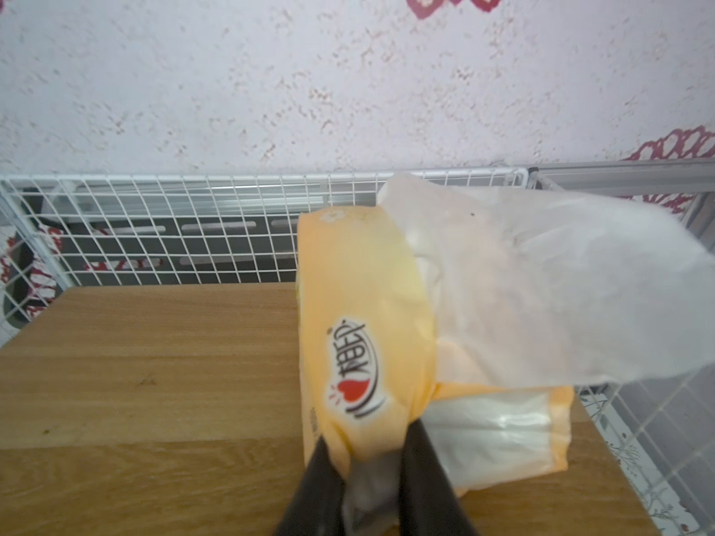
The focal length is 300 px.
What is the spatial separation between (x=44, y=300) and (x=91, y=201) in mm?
97

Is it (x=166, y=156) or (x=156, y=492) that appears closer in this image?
(x=156, y=492)

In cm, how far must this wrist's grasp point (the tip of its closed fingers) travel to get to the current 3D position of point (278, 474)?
4.9

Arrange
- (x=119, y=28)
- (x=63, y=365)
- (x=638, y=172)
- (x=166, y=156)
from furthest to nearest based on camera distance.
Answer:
(x=638, y=172) > (x=166, y=156) > (x=119, y=28) > (x=63, y=365)

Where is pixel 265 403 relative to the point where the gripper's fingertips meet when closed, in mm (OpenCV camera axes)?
(-47, 9, 44)

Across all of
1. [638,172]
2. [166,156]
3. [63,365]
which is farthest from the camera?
[638,172]

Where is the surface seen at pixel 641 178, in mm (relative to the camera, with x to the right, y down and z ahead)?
(348, -102, 345)

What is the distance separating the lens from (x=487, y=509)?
0.360ft

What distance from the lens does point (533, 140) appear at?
1.074ft

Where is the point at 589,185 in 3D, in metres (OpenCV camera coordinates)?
(0.277, -0.092, 0.340)

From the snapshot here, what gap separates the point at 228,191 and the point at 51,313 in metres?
0.17

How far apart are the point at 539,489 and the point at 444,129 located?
0.977 ft

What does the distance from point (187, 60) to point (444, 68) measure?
0.23m

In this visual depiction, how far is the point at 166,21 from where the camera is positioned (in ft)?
0.82

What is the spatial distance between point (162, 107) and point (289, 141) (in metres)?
0.12

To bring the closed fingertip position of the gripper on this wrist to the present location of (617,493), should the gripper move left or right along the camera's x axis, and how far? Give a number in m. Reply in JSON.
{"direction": "right", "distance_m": 0.093}

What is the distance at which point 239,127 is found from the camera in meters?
0.30

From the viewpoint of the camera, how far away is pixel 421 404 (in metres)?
0.08

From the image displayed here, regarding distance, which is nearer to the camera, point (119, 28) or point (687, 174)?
point (119, 28)

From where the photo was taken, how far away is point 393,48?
27.1 centimetres

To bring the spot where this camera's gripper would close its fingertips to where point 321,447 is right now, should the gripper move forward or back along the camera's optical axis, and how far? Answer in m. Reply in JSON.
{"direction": "back", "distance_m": 0.019}

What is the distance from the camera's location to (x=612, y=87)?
30.2cm

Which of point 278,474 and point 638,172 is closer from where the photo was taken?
point 278,474

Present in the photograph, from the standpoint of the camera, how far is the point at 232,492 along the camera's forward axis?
114mm

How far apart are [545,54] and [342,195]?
239 mm

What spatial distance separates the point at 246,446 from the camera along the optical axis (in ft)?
0.41

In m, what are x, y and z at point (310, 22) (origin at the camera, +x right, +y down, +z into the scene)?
(-0.040, -0.197, 0.256)
